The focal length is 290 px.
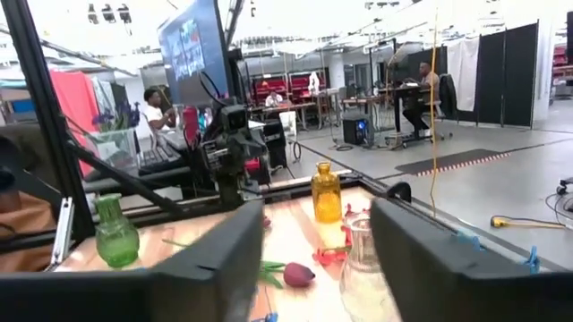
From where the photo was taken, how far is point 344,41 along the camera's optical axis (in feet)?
17.752

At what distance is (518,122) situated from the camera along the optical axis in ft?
16.498

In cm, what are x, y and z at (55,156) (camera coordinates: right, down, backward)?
(-53.4, -1.3, -65.3)

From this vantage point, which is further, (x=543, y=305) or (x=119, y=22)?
(x=119, y=22)

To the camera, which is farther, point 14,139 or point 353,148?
point 353,148

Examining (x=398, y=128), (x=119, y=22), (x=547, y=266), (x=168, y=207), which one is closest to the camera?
(x=168, y=207)

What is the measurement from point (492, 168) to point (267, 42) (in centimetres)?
404.2

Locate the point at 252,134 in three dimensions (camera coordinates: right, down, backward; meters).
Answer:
(-0.080, -0.059, -0.614)

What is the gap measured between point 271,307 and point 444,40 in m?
6.454

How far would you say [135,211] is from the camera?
814 millimetres

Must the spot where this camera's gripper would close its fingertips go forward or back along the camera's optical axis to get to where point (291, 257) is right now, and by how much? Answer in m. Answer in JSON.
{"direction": "forward", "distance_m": 0.417}

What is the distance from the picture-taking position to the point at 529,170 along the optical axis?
3222 millimetres

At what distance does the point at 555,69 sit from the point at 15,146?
7.478 metres

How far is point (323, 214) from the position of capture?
2.109ft

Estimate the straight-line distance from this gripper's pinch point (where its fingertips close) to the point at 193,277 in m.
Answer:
0.060

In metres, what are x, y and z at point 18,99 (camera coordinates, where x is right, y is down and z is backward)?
(-3.594, -0.832, -3.794)

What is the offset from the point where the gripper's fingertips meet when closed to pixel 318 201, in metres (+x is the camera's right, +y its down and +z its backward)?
(0.052, 0.069, -0.537)

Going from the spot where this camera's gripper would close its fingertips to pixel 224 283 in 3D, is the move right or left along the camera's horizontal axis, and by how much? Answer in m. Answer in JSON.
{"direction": "left", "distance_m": 0.027}

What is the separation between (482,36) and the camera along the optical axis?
509.1cm

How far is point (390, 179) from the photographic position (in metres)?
3.551

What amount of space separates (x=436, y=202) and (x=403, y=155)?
189.7cm

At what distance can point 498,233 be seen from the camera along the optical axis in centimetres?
208.2

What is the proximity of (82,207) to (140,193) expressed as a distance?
0.136m

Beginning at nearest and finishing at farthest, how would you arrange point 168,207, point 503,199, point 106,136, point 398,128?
1. point 168,207
2. point 106,136
3. point 503,199
4. point 398,128

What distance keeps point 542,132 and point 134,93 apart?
6.776 m

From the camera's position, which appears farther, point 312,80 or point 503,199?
point 312,80

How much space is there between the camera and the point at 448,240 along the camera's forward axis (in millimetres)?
72
